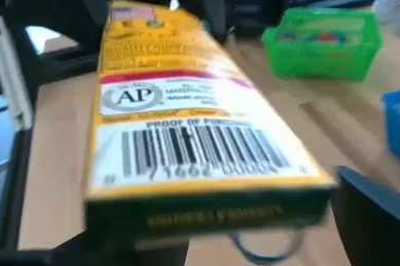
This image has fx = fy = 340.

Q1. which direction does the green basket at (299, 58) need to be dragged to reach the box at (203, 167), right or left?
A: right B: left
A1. B

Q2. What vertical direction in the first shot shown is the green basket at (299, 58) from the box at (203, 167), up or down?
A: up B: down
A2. A

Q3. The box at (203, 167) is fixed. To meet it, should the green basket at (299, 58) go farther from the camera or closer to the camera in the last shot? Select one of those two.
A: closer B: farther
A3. A

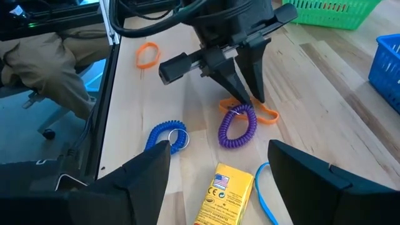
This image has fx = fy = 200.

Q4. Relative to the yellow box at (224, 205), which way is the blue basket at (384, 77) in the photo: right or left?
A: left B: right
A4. B

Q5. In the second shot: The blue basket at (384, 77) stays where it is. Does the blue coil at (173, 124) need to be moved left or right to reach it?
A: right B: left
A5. A

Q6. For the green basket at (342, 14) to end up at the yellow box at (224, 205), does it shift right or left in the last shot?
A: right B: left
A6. B

